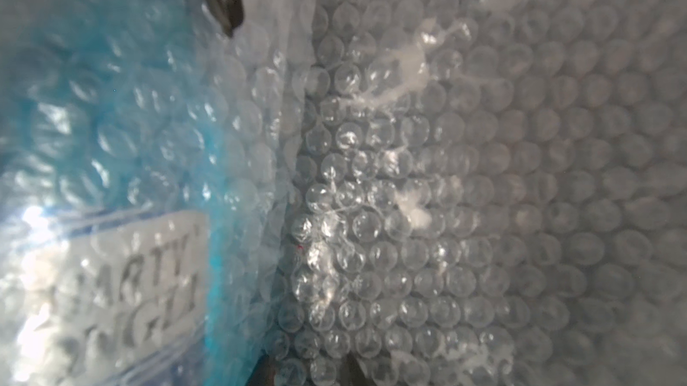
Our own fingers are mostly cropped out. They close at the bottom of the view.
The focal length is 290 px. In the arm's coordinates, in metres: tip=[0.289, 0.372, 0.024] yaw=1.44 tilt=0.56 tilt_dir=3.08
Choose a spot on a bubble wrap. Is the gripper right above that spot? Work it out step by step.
Bubble wrap: at (508, 253)
Spot straight below the gripper: (311, 364)
Error right in the image ≈ 0.069 m
Error up in the image ≈ 0.038 m
Image right, in the arm's axes = (cos(yaw), sin(yaw)) = (cos(1.44), sin(1.44)) = (0.130, 0.991)
Image up, in the arm's axes = (-sin(yaw), cos(yaw)) = (-0.991, 0.130)
Move = error right * image right + error up * image up = 0.069 * (0.130, 0.991) + 0.038 * (-0.991, 0.130) = (-0.029, 0.073) m
Target = tip + move = (0.289, 0.372) + (-0.029, 0.073) = (0.260, 0.445) m
Distance to move = sqrt((-0.029)^2 + 0.073^2) = 0.079 m
Lined up (within 0.02 m)? 0.079 >= 0.02, so no
